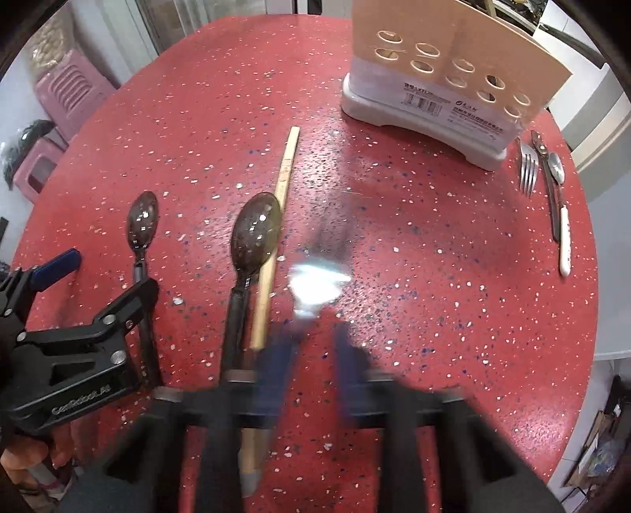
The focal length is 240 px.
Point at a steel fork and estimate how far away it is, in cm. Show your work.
Position in the image: (316, 284)
Opposite edges: (294, 315), (351, 227)
Span in the image = sqrt((351 - 294)**2 + (315 - 227)**2) = 105 px
Actual span ~ 6.6 cm
Depth = focal length * actual span / span in the image = 240 * 6.6 / 105 = 15.1 cm
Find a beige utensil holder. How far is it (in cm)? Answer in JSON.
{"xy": [434, 79], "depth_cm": 10.3}
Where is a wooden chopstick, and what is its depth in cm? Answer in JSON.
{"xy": [284, 178], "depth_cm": 16.2}
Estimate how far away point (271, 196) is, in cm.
14.4
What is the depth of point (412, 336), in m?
0.136
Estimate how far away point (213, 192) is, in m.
0.162
